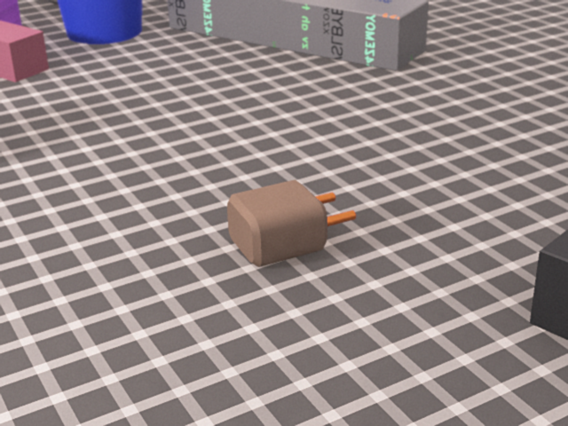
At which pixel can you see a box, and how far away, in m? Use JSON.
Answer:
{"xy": [315, 27], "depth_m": 0.604}

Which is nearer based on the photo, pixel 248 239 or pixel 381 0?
pixel 248 239

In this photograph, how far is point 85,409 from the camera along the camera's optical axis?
30.9cm

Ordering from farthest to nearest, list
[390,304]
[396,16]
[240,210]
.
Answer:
[396,16]
[240,210]
[390,304]

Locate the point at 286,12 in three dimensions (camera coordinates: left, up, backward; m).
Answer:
(-0.002, 0.136, -0.612)

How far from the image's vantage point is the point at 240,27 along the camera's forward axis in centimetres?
63.8

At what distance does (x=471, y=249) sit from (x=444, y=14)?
1.124ft

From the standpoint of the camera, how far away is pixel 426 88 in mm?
558

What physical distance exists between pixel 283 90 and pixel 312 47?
67 mm

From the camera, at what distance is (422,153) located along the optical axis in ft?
1.569

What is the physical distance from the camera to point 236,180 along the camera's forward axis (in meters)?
0.455

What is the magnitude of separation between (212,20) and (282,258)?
0.314 m

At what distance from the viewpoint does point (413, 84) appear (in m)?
0.564

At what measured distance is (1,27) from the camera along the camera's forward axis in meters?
0.600

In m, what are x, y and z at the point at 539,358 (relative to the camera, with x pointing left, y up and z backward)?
(-0.092, -0.053, -0.327)

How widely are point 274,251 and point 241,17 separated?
29.9cm

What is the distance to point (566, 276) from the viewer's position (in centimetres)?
32.4
